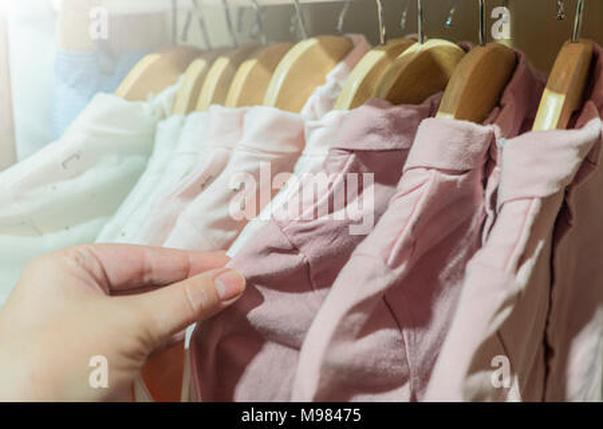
1. Give me the range from the camera to the wooden hanger located at (564, 86). Tell me briefly.
Measured from the camera, the wooden hanger located at (564, 86) is 0.730 m away.
